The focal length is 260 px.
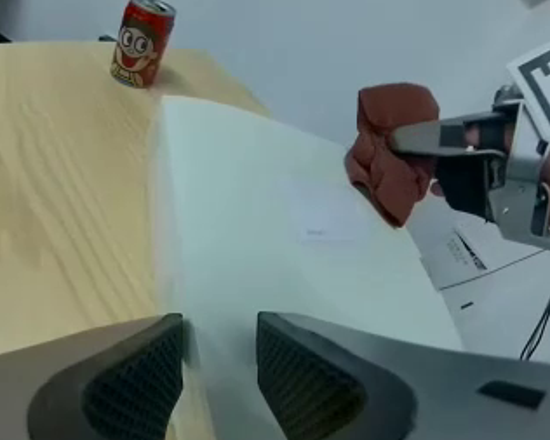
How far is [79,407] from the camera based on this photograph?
0.124 feet

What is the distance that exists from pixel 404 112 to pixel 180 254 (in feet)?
0.823

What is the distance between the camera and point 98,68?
0.216 meters

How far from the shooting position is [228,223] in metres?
0.129

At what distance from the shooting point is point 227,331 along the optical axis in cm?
11.1

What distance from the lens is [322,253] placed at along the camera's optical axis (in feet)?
0.507

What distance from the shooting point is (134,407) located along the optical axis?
0.063 meters

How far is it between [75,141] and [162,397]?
0.193 meters

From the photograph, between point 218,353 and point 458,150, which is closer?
point 218,353

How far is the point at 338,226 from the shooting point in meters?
0.171

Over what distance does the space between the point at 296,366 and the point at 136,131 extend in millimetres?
223

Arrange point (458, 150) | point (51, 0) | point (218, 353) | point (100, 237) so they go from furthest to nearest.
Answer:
point (51, 0) > point (458, 150) > point (100, 237) > point (218, 353)

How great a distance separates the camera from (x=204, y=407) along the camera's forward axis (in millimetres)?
97

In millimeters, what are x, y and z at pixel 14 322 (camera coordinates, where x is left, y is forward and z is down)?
(132, 94, 61)

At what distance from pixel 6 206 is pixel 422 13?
37.38 inches

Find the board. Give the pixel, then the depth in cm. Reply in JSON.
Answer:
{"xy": [270, 211], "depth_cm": 14.6}

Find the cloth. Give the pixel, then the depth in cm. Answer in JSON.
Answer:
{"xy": [383, 155], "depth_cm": 25.5}

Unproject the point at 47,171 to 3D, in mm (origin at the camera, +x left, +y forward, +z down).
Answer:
(160, 140, -31)

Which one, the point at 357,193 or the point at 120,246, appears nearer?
the point at 120,246
